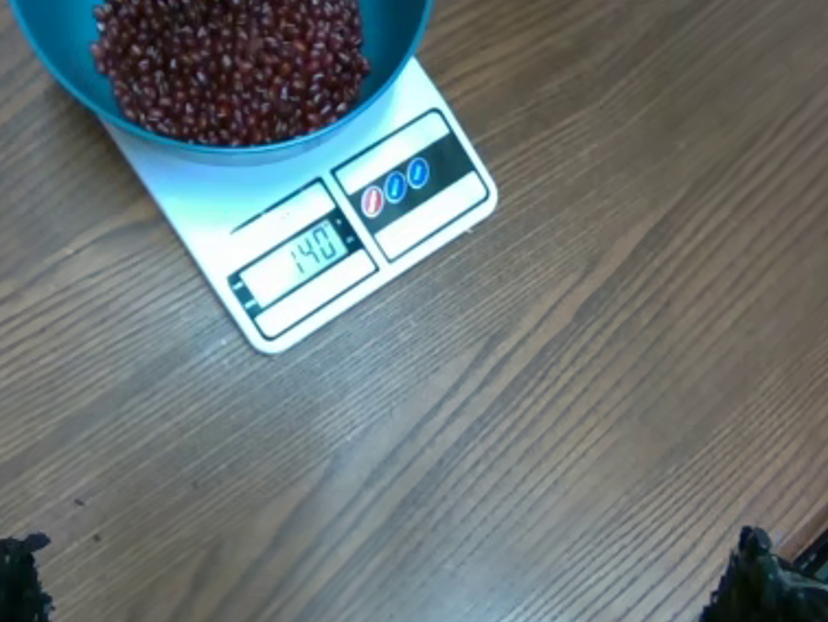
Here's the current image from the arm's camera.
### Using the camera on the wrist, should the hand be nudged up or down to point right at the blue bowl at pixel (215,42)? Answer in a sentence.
Move the hand up.

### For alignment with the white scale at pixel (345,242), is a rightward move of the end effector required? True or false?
false

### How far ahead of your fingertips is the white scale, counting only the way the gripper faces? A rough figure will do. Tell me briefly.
273 mm or so.

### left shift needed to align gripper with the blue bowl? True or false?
true

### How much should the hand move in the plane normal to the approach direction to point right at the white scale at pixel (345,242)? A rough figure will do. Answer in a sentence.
It's 24 mm left and 46 mm down.

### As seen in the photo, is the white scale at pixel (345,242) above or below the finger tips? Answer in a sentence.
In the photo, the white scale at pixel (345,242) is above the finger tips.

